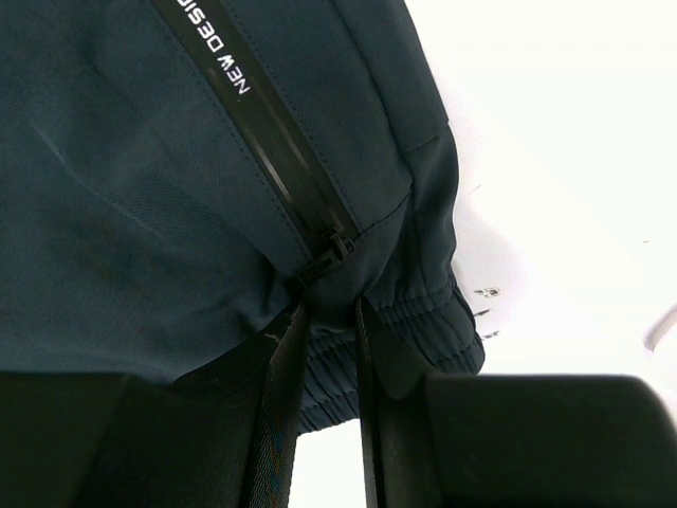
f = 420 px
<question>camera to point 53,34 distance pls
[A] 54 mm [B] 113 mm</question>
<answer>B</answer>
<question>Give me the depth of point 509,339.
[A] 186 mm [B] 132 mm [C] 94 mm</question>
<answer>A</answer>
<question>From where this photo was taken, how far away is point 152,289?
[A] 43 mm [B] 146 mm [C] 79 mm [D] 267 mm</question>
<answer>B</answer>
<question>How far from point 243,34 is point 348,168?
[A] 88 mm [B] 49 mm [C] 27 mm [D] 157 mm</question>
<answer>B</answer>
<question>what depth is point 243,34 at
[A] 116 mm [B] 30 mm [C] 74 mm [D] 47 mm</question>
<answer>A</answer>
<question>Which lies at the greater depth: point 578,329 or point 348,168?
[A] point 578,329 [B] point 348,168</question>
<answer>A</answer>
